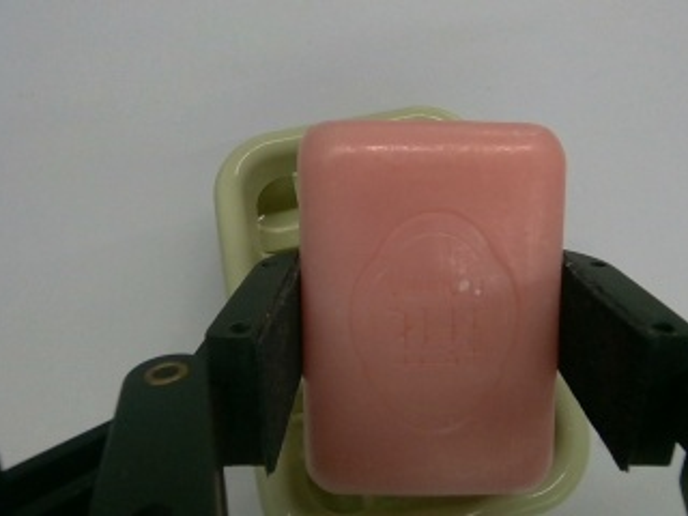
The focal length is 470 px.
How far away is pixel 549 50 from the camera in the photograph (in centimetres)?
19.8

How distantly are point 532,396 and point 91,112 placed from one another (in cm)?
19.1

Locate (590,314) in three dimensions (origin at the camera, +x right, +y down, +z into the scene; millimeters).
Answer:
(43, 10, 78)

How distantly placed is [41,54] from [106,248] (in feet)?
0.316

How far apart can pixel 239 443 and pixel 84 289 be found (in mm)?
118

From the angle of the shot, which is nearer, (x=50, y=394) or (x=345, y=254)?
(x=345, y=254)

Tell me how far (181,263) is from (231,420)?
0.347 feet

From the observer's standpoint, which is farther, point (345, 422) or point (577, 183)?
point (577, 183)

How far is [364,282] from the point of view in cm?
8.3

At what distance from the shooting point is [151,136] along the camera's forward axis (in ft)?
0.610

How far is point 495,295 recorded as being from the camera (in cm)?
8.1

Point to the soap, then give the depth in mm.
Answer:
(433, 323), 81 mm

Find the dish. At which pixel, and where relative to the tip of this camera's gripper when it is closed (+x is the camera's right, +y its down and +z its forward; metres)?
(246,188), offset (-0.048, -0.028, 0.034)

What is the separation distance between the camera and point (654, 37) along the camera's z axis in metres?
0.199

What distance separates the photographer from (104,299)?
0.163 meters

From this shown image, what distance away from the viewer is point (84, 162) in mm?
183

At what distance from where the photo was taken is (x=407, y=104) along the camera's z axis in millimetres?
189

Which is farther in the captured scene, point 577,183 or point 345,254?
point 577,183

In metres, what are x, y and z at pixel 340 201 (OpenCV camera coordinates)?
(0.000, -0.010, 0.083)
